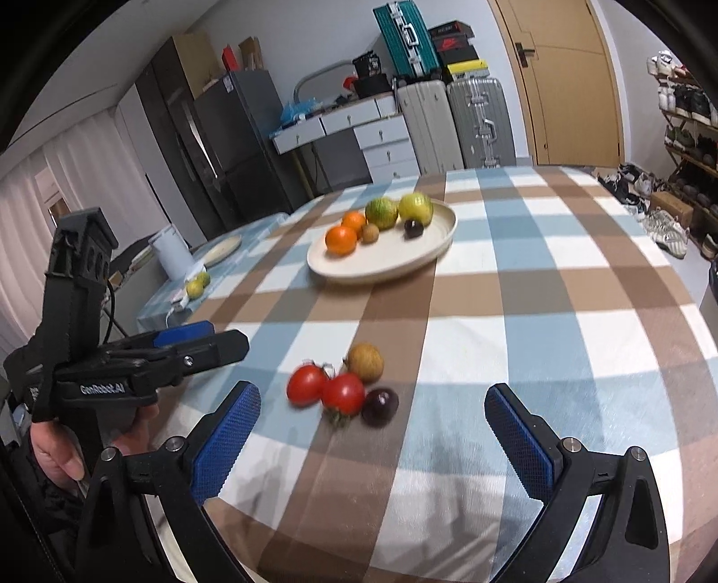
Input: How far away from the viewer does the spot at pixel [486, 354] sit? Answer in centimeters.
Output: 18.5 centimeters
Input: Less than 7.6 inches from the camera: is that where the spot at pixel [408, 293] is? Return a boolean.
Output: false
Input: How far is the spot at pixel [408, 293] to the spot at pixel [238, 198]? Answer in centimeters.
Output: 233.9 centimeters
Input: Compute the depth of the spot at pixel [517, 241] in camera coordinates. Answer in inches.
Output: 10.8 inches
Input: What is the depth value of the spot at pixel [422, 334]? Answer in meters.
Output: 0.219 meters
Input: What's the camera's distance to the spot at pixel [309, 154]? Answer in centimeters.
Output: 201.5 centimeters
